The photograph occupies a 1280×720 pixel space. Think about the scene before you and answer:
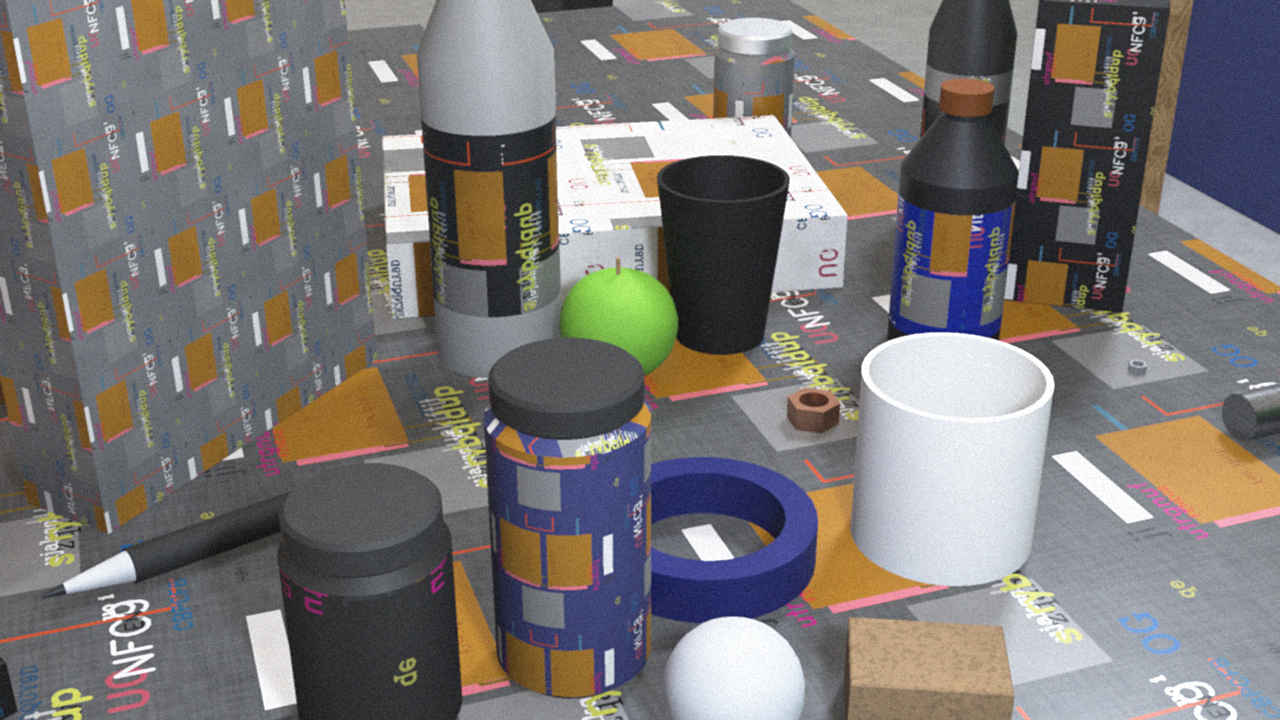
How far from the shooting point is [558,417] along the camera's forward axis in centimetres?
59.0

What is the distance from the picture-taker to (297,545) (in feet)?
1.905

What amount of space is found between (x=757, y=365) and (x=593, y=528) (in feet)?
1.092

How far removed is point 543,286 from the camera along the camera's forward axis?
2.954 ft

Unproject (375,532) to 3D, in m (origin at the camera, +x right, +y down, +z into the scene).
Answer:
(-0.099, 0.065, 0.581)

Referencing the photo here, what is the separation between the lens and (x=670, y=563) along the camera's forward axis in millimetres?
703

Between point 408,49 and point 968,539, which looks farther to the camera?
point 408,49

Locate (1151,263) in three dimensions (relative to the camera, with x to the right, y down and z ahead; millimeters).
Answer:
(350, -66, 1059)

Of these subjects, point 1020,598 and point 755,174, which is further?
point 755,174

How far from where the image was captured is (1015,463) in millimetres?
704

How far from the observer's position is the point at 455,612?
623 millimetres

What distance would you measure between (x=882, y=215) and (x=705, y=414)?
1.076ft

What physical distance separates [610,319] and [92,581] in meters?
0.309

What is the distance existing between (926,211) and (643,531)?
0.340 meters

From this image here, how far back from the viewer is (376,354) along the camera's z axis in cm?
93.1

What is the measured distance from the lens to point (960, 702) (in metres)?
0.610

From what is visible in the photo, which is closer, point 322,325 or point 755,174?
point 322,325
